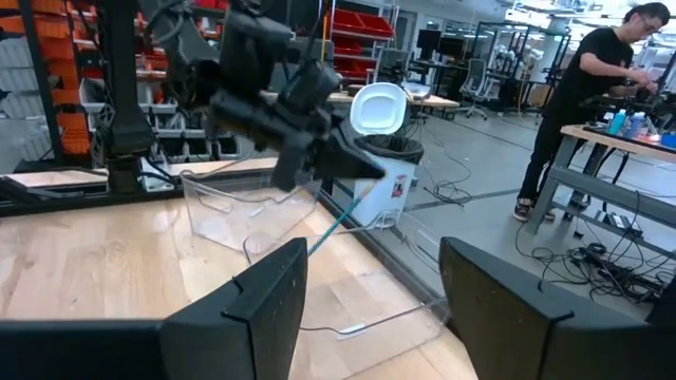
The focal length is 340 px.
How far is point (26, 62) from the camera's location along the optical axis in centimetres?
217.0

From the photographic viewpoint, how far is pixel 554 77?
553.9cm

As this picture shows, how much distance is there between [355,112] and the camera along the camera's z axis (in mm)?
2280

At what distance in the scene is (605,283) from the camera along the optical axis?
210.0 cm

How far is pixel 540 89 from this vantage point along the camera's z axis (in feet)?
19.158

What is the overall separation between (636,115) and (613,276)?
39.94 inches

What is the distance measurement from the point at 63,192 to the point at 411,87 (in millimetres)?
2991

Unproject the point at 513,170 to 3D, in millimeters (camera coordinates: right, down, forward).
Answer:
(2032, -248, 3975)

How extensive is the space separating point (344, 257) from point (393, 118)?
1966mm

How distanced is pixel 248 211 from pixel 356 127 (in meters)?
1.854

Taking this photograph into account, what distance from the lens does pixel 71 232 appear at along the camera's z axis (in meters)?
0.548

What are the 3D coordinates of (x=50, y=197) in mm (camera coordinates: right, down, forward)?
(-505, 11, 588)

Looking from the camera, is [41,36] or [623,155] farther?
[623,155]

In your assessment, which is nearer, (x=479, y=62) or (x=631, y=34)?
(x=631, y=34)

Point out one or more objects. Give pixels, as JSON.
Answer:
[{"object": "thin blue-handled brush", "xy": [338, 221]}]

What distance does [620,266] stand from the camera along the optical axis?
7.251 feet

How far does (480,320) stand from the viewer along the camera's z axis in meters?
0.081
